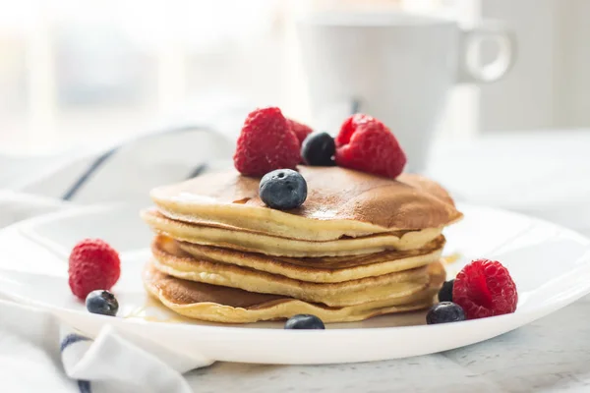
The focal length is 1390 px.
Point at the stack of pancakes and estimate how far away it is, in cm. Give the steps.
Pixel: (298, 246)
Endpoints: (153, 254), (442, 240)
Span in pixels = sqrt((442 - 153)^2 + (254 - 240)^2) = 289 px
Actual span: about 9.8 cm
Distance = focal length * actual span / span in pixels = 1390 * 9.8 / 289 = 47.1 cm
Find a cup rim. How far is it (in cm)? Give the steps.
Pixel: (372, 20)
Endpoints: (297, 20), (454, 22)
Span in pixels = sqrt((454 - 297)^2 + (22 - 20)^2) = 157 px
Actual span: about 8.0 cm
Distance = focal length * actual span / span in pixels = 1390 * 8.0 / 157 = 70.8 cm
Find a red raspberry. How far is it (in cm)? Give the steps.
Pixel: (265, 143)
Endpoints: (252, 175), (279, 109)
Span in pixels = sqrt((279 - 252)^2 + (175 - 109)^2) = 71 px
Actual span: about 2.5 cm
Distance = focal length * actual span / span in pixels = 1390 * 2.5 / 71 = 48.9 cm
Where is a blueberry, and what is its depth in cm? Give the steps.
Pixel: (283, 189)
Endpoints: (259, 188), (306, 190)
Span in pixels = sqrt((306 - 259)^2 + (190 - 188)^2) = 47 px
Actual span: about 1.6 cm
Distance = focal length * actual span / span in pixels = 1390 * 1.6 / 47 = 47.3 cm
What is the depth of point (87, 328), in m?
0.425
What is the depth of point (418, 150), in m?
0.674
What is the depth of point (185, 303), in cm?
47.1
